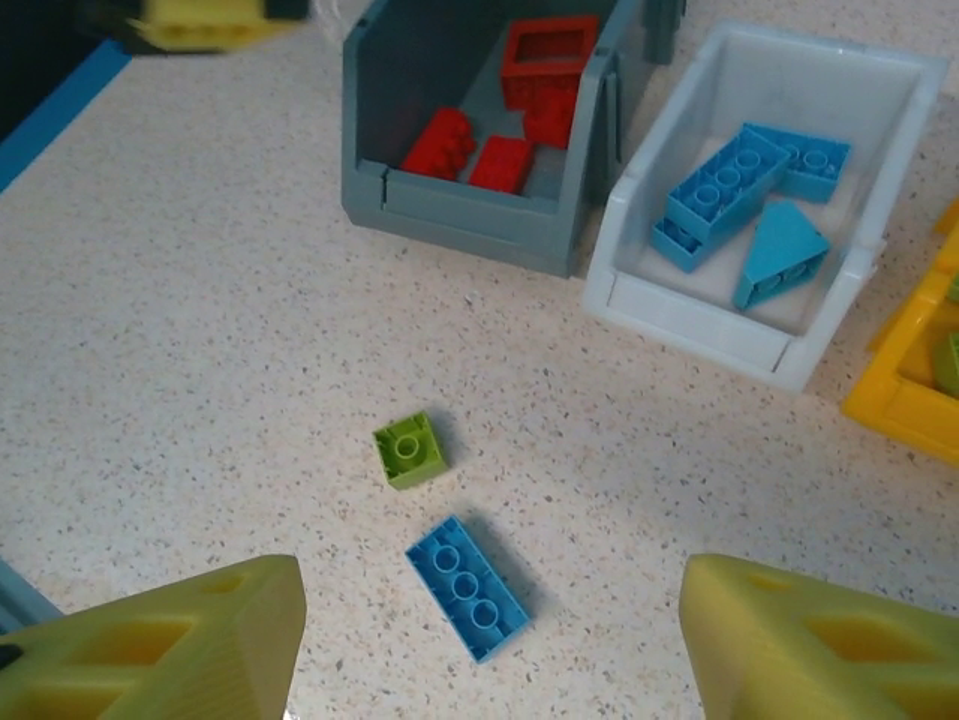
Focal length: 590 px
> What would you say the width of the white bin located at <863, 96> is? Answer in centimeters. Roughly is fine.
12 cm.
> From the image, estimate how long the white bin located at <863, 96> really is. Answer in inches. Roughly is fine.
7 in.
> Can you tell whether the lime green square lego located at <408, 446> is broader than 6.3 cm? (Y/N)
N.
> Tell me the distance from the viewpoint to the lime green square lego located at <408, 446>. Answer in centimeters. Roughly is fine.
33 cm.
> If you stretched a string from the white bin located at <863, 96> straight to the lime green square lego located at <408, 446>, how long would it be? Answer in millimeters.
315 mm.
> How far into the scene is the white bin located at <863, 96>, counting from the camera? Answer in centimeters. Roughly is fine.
32 cm.
